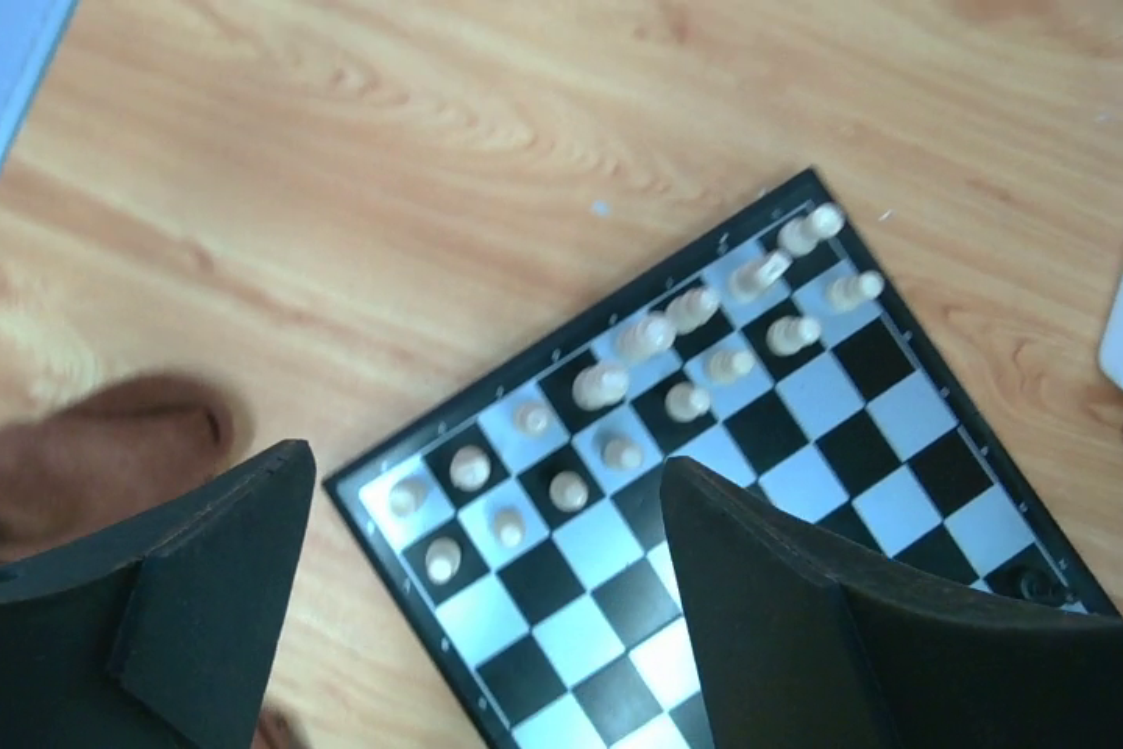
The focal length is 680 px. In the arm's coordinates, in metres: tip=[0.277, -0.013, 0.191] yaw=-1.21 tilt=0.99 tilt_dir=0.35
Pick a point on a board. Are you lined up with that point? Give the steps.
Board: pixel (849, 433)
Spot straight below the gripper: (480, 461)
Gap right in the image ≈ 0.173 m
Gap up in the image ≈ 0.017 m
Image right, in the arm's axes = (cos(yaw), sin(yaw)) = (cos(-1.21), sin(-1.21)) = (0.353, -0.936)
Image up, in the arm's axes = (-sin(yaw), cos(yaw)) = (0.936, 0.353)
Move = gap right × image right + gap up × image up = 0.173 × (0.353, -0.936) + 0.017 × (0.936, 0.353) = (0.077, -0.156) m
New position = tip + move = (0.277, -0.013) + (0.077, -0.156) = (0.354, -0.169) m
Distance to move = √(0.077² + (-0.156)²) = 0.174 m
Lined up (within 0.02 m)? 0.174 ≥ 0.02, so no
